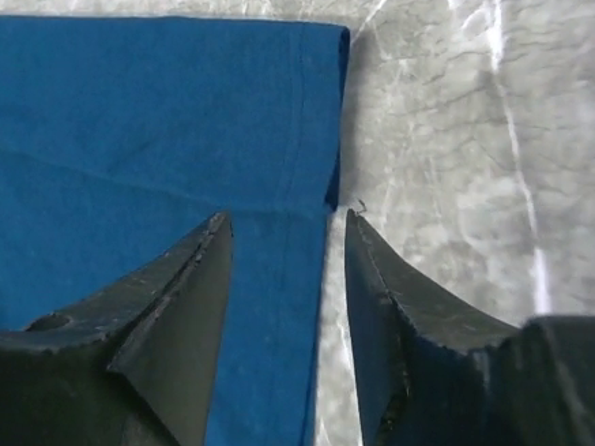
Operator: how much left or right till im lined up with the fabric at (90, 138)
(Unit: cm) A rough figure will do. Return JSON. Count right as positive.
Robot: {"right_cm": -11}
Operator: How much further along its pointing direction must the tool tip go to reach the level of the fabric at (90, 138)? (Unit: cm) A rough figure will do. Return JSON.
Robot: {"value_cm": 11}
